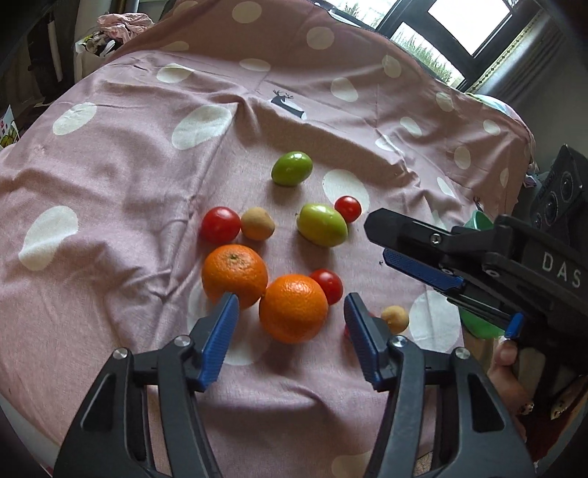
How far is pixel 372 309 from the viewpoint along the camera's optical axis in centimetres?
19.2

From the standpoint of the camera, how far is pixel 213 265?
126 millimetres

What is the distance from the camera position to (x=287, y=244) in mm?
194

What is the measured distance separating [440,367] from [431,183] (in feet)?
1.426

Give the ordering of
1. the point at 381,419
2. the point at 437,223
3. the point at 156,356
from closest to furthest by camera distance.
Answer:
1. the point at 156,356
2. the point at 381,419
3. the point at 437,223

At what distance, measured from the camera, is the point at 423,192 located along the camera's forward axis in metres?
0.283

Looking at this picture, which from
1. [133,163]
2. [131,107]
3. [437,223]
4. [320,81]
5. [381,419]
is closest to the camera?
[381,419]

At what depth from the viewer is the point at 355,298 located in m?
0.107

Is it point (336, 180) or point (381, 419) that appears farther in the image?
point (336, 180)

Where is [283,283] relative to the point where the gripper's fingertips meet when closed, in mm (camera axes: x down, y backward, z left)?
(-9, -3, 6)

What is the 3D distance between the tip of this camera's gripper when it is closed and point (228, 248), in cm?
5.1

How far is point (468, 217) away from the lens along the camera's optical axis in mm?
436

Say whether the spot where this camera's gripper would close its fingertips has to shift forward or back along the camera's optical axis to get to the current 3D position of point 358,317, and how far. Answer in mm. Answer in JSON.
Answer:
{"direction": "back", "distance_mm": 35}

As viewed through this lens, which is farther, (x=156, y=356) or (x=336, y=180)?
(x=336, y=180)

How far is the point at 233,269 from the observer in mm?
125

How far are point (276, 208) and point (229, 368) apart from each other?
0.470 ft

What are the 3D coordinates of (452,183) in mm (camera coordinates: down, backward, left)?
(-151, -475, -416)

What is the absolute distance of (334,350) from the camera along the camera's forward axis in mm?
160

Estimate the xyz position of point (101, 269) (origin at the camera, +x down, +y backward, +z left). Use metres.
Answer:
(0.018, -0.103, 0.122)

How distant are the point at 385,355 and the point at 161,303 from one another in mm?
112

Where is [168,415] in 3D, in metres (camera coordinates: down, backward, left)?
(0.048, -0.040, 0.035)

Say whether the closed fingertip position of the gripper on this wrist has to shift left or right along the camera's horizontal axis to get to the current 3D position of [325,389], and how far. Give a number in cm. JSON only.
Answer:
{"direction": "right", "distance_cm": 1.9}

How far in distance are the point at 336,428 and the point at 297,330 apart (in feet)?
0.222

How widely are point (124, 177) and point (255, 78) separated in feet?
0.994

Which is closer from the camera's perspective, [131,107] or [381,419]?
[381,419]

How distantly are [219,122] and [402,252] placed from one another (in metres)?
0.201

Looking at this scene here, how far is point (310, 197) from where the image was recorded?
234 mm
